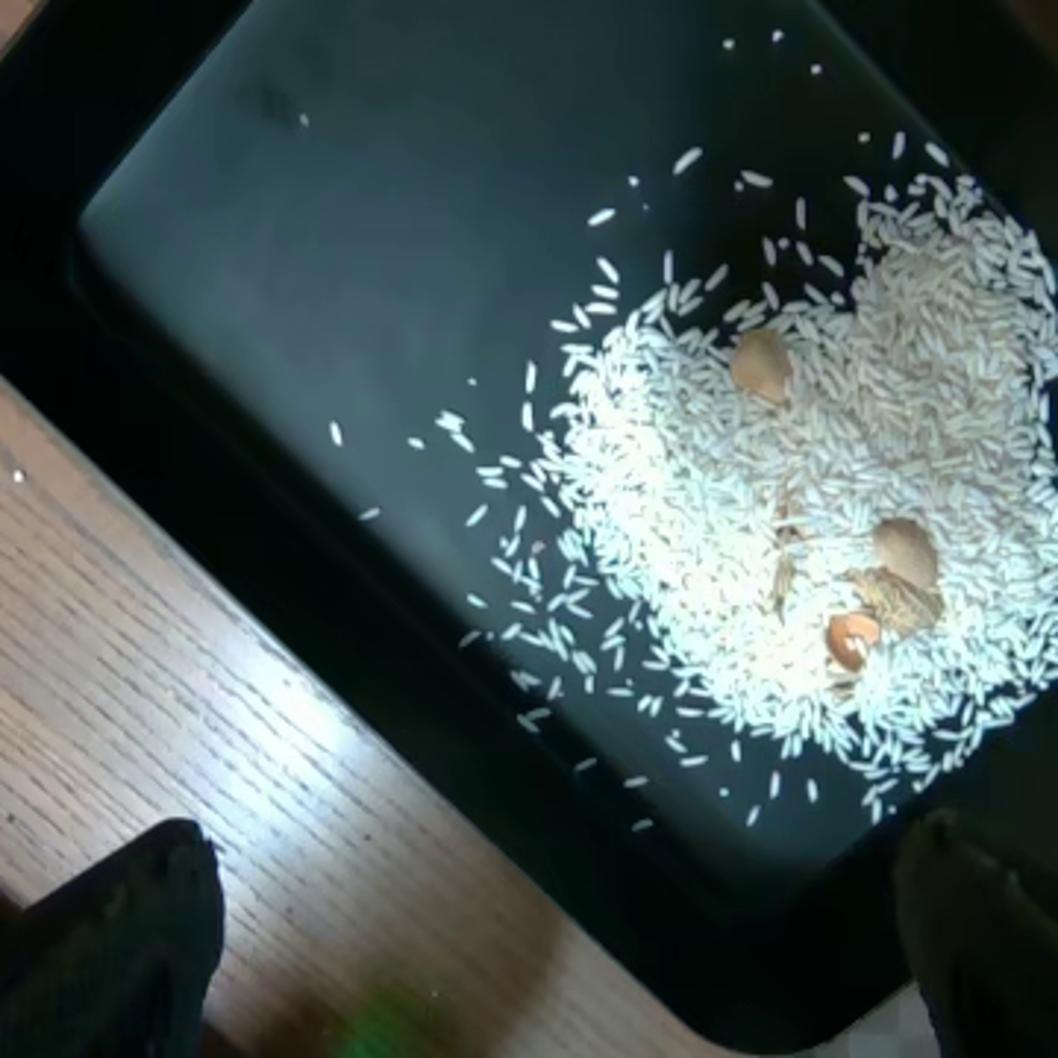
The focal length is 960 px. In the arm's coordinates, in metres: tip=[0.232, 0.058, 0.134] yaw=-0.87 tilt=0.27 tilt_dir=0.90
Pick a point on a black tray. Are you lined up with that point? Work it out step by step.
Black tray: pixel (245, 274)
Where the gripper would land: (580, 560)
Offset right in the picture ≈ -0.082 m
Offset up in the picture ≈ 0.068 m
Picture right, in the arm's axes = (cos(yaw), sin(yaw)) = (cos(-0.87), sin(-0.87)) = (0.645, -0.764)
Picture up, in the arm's axes = (-sin(yaw), cos(yaw)) = (0.764, 0.645)
Move = offset right × picture right + offset up × picture up = -0.082 × (0.645, -0.764) + 0.068 × (0.764, 0.645) = (-0.001, 0.107) m
Goal = tip + move = (0.232, 0.058) + (-0.001, 0.107) = (0.231, 0.165) m
Distance to move = √((-0.001)² + 0.107²) = 0.107 m
Lined up (within 0.02 m)? 0.107 ≥ 0.02, so no
